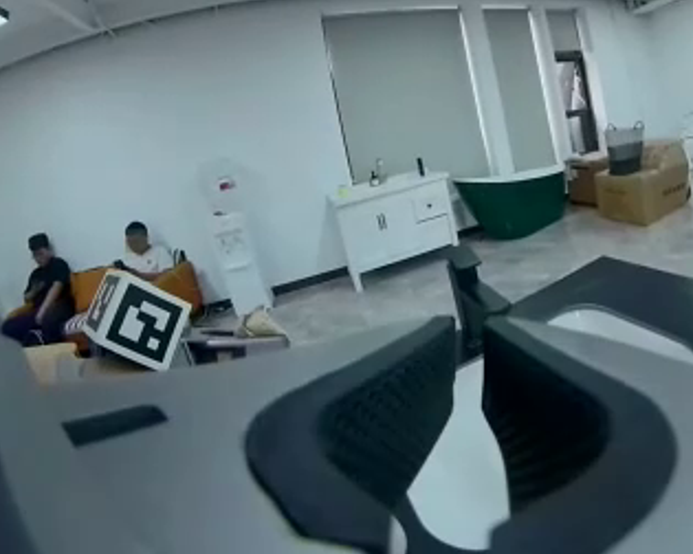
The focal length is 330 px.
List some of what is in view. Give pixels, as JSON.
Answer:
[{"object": "wall", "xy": [3, 205]}]

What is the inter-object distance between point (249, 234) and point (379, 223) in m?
1.081

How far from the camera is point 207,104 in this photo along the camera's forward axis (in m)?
2.755

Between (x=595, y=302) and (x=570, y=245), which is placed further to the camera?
(x=570, y=245)

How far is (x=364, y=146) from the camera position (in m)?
3.040

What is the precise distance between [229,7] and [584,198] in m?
4.053

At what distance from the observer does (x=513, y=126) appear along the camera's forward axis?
10.091ft

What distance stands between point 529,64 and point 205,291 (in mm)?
4172

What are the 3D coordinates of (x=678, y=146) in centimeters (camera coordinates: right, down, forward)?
(287.1, -95.2, 179.5)

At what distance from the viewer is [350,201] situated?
2.655m

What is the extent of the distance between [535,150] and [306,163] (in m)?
2.563

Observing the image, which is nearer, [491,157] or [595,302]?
[595,302]

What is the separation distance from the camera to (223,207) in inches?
111.63

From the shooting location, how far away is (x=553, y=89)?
9.525 ft

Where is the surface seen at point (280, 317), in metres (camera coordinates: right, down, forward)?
(-0.518, 0.324, 2.852)

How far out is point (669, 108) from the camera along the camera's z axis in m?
2.734

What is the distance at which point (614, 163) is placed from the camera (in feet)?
6.930

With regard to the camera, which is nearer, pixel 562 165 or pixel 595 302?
pixel 595 302
